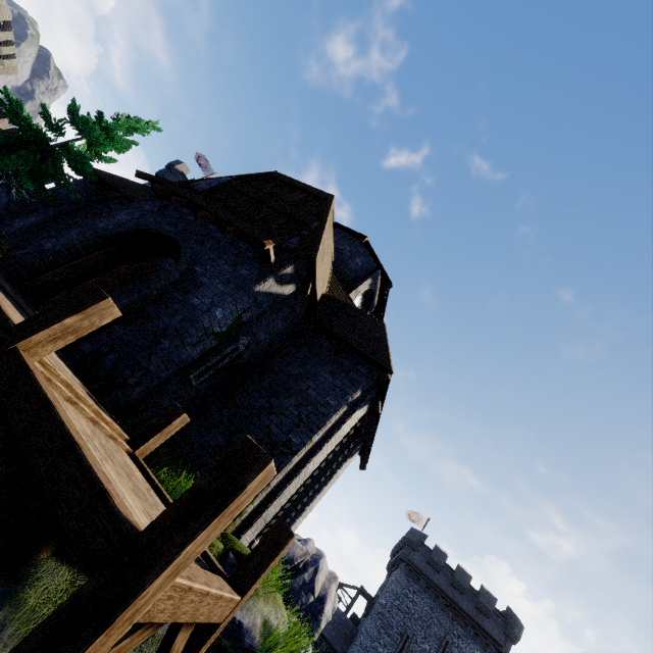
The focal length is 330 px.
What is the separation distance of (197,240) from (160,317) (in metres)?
3.20

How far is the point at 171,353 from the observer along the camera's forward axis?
7.20m

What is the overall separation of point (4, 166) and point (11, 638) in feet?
53.5

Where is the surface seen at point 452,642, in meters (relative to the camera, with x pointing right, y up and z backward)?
(11.32, -28.37, -29.33)

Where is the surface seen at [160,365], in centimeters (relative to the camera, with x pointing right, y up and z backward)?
(-362, -86, -714)

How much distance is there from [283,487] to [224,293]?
5156mm

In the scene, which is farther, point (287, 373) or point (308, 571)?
point (308, 571)

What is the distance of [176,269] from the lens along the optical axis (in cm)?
827

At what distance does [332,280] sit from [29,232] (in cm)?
1450

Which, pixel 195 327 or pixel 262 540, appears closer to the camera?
pixel 262 540

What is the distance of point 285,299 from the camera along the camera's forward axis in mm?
9766

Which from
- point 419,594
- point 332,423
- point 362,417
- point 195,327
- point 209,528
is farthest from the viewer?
point 419,594

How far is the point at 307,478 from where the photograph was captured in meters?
10.2

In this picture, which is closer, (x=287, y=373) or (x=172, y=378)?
(x=172, y=378)

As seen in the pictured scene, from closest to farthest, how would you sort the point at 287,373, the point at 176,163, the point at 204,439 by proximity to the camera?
the point at 204,439
the point at 287,373
the point at 176,163

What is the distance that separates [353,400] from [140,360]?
5783 millimetres

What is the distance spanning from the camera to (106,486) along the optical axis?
2646 millimetres

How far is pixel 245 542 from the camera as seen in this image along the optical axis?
809 cm

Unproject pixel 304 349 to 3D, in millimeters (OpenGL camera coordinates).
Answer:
(-720, -753, -10711)

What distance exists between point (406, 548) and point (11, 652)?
39.6 meters

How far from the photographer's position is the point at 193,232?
9914 millimetres

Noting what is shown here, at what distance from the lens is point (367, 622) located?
30312mm

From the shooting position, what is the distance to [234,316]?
8.13 metres
